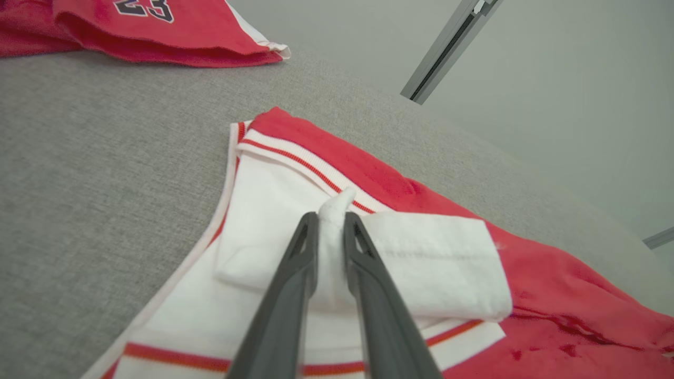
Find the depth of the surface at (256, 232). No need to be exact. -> 12 cm
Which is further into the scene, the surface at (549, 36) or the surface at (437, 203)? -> The surface at (549, 36)
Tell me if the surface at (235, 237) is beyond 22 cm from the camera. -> No
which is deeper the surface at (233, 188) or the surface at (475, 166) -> The surface at (475, 166)
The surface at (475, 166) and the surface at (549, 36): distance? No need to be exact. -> 50 cm
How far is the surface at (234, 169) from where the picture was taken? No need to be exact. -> 14 cm
